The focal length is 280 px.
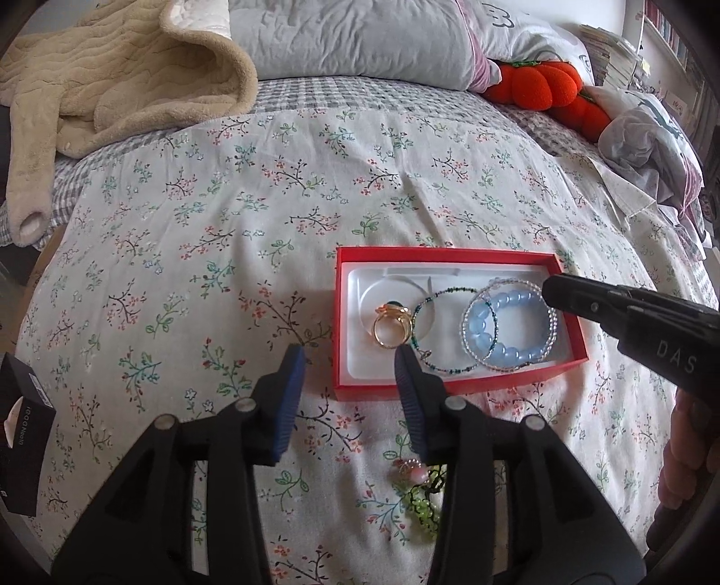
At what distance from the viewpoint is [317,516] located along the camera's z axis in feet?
0.432

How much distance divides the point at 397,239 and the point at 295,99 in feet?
1.045

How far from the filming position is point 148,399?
0.160 meters

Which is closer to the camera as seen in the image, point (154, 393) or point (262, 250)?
point (154, 393)

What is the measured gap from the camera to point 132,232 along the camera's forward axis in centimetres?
26.2

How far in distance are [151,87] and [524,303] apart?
76.2 cm

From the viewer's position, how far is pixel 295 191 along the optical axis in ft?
1.035

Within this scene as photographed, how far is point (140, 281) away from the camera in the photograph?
8.52 inches

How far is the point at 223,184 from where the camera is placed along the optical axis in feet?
1.058

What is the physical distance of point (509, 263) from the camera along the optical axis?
0.189m

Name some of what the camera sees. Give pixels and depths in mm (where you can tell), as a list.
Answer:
- beige robe [112, 76]
- pale blue bead bracelet [508, 326]
- thin green beaded bracelet [434, 333]
- red box [455, 384]: 141 mm
- clear beaded bracelet [470, 315]
- black box [22, 432]

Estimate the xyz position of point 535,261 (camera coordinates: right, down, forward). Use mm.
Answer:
(151, -18, 186)

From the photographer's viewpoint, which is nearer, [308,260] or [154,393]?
[154,393]

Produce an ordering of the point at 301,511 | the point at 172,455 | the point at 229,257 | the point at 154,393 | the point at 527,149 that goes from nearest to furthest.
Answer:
the point at 172,455 → the point at 301,511 → the point at 154,393 → the point at 229,257 → the point at 527,149

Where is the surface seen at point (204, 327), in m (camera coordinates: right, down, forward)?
(-0.114, 0.036, 0.199)

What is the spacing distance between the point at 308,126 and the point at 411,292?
0.275 m

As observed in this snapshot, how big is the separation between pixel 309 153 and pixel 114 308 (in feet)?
0.955

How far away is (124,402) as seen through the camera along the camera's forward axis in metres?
0.154
